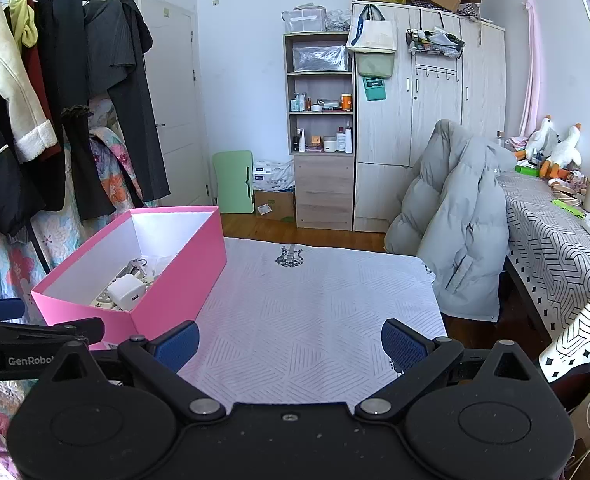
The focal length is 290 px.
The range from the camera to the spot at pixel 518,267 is 28.5 in.
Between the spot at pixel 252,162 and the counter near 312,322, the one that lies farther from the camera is the spot at pixel 252,162.
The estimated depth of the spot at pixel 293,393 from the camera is 11.4 in.
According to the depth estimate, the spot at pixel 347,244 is 83.4 in from the camera.
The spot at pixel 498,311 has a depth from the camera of 34.0 in.
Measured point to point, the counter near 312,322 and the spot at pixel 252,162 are 90.6 in apart.
